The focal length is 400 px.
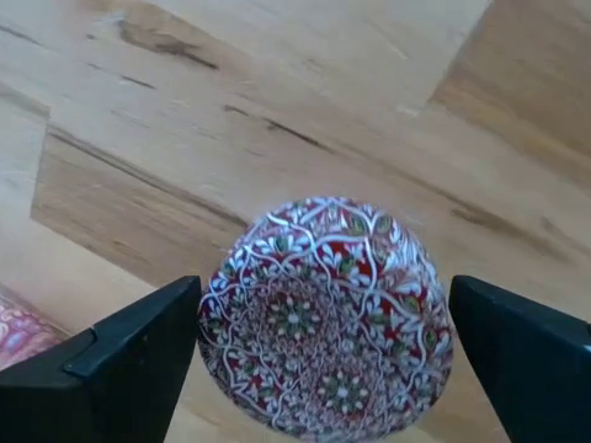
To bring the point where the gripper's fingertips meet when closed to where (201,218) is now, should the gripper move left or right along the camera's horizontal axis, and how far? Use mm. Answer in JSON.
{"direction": "left", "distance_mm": 41}

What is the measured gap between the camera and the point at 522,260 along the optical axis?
0.367 ft

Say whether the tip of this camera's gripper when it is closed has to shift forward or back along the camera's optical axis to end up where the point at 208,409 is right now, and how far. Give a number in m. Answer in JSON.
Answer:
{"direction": "forward", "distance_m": 0.051}

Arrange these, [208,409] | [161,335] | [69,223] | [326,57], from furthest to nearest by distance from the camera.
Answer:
[208,409], [69,223], [326,57], [161,335]

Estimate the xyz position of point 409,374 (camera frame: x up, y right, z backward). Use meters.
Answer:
(-0.034, 0.025, -0.088)

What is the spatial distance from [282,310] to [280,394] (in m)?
0.023

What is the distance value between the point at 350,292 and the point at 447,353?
0.027 metres

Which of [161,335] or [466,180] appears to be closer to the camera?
[161,335]

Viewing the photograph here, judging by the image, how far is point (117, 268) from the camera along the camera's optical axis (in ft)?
0.461

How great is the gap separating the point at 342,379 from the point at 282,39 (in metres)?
0.084

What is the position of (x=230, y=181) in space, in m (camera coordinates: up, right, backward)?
(0.012, -0.019, -0.119)

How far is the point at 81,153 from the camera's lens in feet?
0.411

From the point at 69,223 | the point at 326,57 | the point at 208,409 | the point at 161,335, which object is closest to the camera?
the point at 161,335

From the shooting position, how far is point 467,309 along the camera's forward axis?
3.84 inches

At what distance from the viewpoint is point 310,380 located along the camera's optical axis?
9.3cm

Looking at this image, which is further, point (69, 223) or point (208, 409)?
point (208, 409)

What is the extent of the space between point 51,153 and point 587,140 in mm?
153

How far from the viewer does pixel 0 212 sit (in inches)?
5.53

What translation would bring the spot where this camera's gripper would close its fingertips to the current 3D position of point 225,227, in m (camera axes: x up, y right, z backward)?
(0.017, -0.033, -0.017)

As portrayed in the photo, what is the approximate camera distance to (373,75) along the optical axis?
0.101 meters

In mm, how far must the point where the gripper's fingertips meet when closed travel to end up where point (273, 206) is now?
31

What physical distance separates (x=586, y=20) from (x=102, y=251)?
0.499 ft

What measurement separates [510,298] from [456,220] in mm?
29

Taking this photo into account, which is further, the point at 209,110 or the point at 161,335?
the point at 209,110

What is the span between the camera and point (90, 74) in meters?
0.114

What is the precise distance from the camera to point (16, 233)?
14.3 centimetres

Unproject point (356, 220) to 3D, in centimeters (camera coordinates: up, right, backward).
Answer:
(0.0, 1.3, -8.7)
